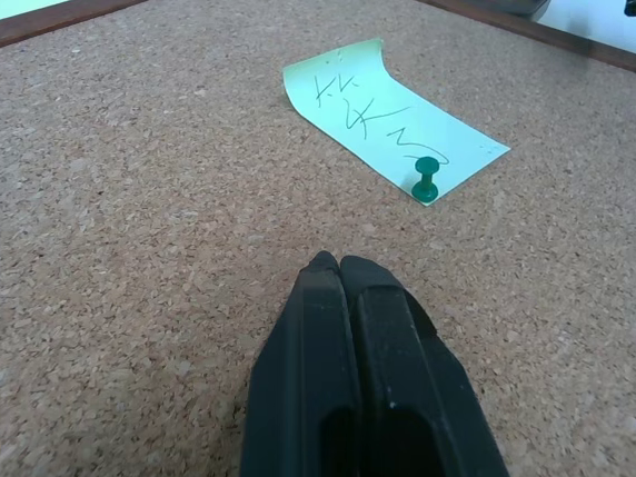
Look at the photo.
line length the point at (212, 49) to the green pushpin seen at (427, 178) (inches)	4
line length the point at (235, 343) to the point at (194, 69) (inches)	5
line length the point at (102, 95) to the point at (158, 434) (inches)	5
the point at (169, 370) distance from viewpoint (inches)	4
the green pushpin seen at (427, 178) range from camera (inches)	5
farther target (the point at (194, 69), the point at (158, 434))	point at (194, 69)
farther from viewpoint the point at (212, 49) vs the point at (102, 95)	point at (212, 49)
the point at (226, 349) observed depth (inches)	4
